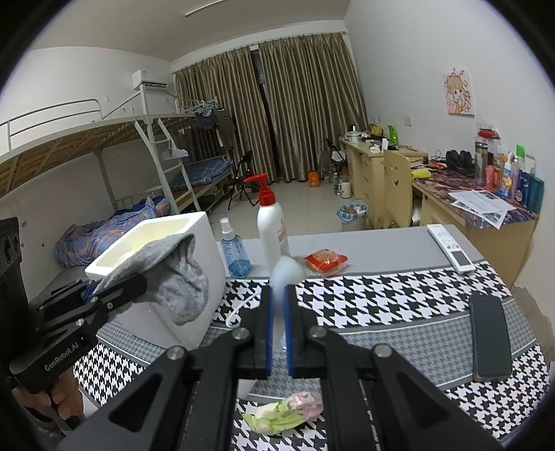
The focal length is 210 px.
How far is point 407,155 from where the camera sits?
4.533 ft

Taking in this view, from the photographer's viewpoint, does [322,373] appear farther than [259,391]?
No

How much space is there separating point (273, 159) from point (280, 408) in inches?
145.33

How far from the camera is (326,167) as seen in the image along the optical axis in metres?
3.17

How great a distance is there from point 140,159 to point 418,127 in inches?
132.25

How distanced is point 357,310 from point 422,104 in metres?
1.82

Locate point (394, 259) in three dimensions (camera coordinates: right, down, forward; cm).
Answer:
(22.9, 4.6, 37.2)

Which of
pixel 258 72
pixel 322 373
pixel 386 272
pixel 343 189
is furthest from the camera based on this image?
pixel 258 72

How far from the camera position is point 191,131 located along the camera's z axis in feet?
11.10

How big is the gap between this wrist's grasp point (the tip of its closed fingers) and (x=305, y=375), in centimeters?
6.7

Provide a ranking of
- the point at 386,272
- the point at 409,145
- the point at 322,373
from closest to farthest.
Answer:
1. the point at 322,373
2. the point at 386,272
3. the point at 409,145

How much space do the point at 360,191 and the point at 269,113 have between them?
214.3cm

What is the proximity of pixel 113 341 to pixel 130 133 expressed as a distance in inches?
96.04

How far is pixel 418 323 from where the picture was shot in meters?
0.24

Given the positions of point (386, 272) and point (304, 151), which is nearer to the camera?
point (386, 272)

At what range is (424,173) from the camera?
0.76 metres

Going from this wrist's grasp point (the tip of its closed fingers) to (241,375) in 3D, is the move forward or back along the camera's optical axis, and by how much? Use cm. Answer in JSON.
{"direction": "back", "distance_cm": 6.6}

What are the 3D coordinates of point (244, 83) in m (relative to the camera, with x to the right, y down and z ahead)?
(-0.572, -2.584, 2.874)

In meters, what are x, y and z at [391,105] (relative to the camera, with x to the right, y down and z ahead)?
(1.279, -1.475, 1.811)

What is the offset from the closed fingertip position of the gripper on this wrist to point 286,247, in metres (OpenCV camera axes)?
(0.014, -0.018, 0.245)

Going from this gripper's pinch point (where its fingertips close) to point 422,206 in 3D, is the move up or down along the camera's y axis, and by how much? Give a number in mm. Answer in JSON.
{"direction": "up", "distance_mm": 164}

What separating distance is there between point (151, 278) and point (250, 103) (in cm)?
371.6

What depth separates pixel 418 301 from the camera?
0.888 ft

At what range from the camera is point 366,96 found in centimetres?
253.5

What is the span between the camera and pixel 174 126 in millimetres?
2585

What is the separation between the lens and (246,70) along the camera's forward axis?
274.5 cm
